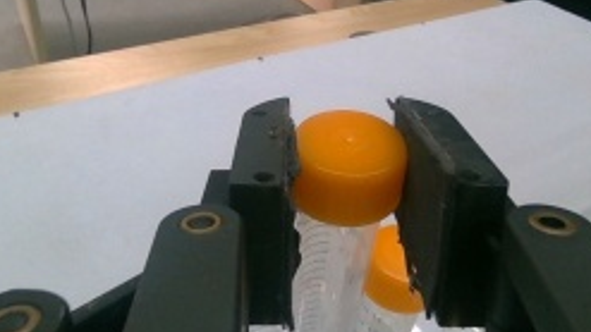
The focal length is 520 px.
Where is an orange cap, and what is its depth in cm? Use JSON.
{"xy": [350, 146], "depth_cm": 9.7}
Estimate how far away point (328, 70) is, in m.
0.454
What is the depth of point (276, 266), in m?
0.080
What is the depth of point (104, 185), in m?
0.315
